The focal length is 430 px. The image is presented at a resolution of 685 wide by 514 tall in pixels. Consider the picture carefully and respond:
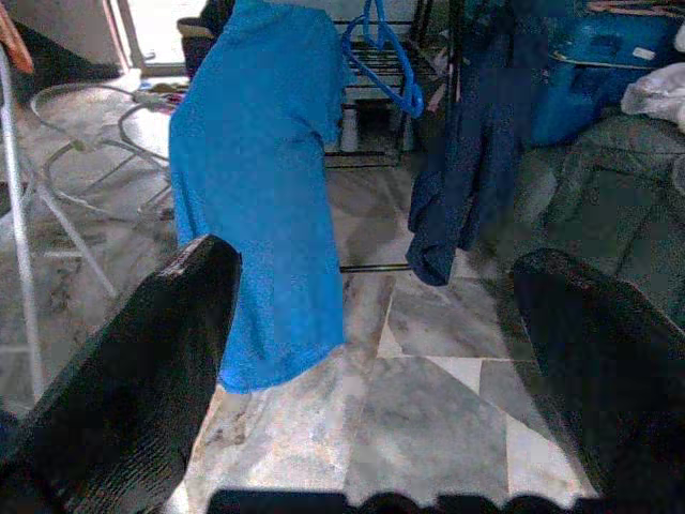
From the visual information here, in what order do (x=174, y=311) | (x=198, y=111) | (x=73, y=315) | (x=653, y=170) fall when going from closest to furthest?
(x=174, y=311) < (x=198, y=111) < (x=653, y=170) < (x=73, y=315)

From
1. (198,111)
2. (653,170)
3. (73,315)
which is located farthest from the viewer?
(73,315)

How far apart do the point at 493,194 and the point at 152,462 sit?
672mm

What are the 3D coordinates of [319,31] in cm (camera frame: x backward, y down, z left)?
(-64.5, -32.5, 3.3)

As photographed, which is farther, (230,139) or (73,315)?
(73,315)

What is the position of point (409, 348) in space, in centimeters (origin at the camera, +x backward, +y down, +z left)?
(-103.4, 23.4, -16.1)

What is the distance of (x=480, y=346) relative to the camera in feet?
3.41

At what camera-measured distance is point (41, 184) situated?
34.25 inches

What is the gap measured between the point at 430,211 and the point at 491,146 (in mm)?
127

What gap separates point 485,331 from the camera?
1.07m

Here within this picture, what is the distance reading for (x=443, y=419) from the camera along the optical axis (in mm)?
891

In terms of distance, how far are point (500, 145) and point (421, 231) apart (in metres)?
0.17

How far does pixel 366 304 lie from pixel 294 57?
69.0 centimetres

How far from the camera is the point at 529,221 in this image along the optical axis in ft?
3.27

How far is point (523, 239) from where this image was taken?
1.05m

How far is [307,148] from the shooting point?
2.223 feet

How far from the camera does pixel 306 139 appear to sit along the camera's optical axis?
67.1cm

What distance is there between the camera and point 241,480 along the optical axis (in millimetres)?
792

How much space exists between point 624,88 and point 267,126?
729 millimetres

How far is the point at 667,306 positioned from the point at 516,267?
29.93 inches

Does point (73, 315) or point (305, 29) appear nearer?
point (305, 29)

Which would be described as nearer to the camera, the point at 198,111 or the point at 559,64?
the point at 198,111

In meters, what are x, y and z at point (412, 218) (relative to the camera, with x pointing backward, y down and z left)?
(-0.688, -0.049, -0.112)
